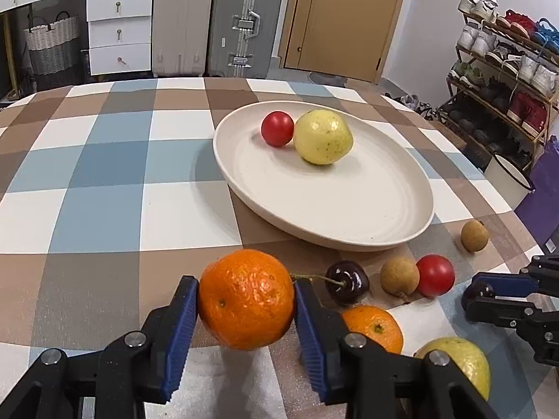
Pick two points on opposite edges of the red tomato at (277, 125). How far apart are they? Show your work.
True span: about 4.0 cm
Endpoints: (277, 110), (277, 148)
Span in pixels = 148 - 110 = 38 px
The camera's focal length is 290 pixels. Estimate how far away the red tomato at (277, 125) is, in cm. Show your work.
Distance = focal length * true span / span in pixels = 290 * 4.0 / 38 = 30.5 cm
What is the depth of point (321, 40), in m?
2.045
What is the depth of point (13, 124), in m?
0.297
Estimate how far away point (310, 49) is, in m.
2.105
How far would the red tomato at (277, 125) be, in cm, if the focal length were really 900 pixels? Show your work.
Distance = focal length * true span / span in pixels = 900 * 4.0 / 38 = 94.7 cm
